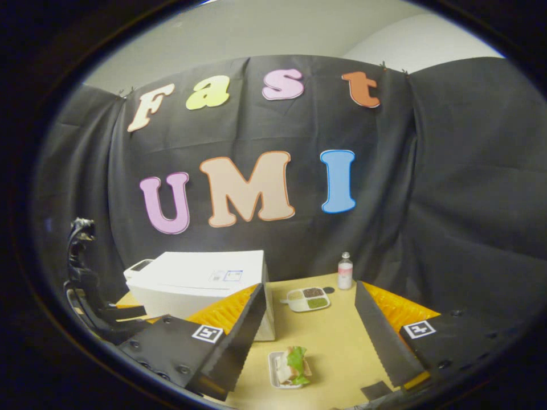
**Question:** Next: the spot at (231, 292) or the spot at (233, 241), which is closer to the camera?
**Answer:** The spot at (231, 292), it seems.

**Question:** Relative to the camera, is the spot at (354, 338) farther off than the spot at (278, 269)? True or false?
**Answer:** false

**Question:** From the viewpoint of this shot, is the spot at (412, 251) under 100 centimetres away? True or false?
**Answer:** true

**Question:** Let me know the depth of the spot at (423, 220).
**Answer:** That's 62.4 centimetres.

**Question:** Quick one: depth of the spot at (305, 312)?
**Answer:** That's 53.5 centimetres.

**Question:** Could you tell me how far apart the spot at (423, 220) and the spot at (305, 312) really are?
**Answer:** About 68.3 centimetres apart.

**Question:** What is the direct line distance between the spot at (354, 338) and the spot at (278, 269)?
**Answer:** Straight line: 47.5 centimetres.

